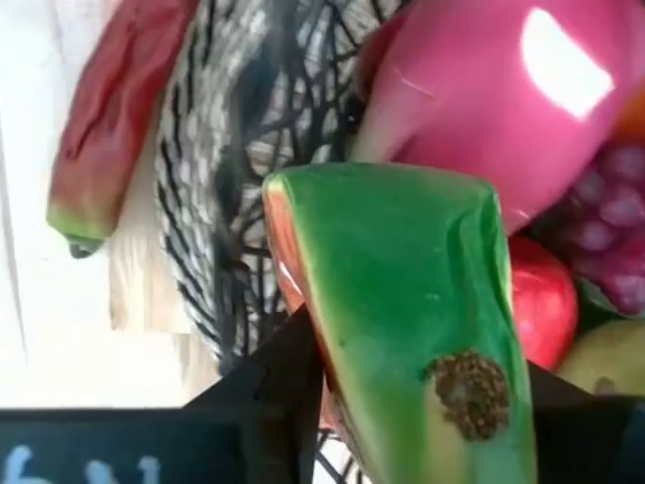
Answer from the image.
Input: Depth of the spot at pixel (604, 358) from the viewer in millimetres?
Output: 179 mm.
Input: Range to the spot located at (497, 94) in millimetres?
Output: 131 mm.
Input: From where this photo was taken, how far away is the green rind located at (410, 296) in millimetres?
Output: 73 mm.
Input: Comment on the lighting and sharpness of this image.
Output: The image is bright, with a washed-out left side and glossy highlights, and it looks somewhat soft and blurry.
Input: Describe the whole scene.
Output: Glossy, colorful items that look like fruit, including pink, red, purple and yellowish ones, are grouped beside a dark mesh of wire or netting. A red item with a greenish end lies on a pale surface to the left, and dark gripper parts cross the bottom of the view around a green piece.
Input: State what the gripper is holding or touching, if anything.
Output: The gripper appears to be holding a glossy green piece with a reddish side and a rough brown spot, resembling a fruit slice.
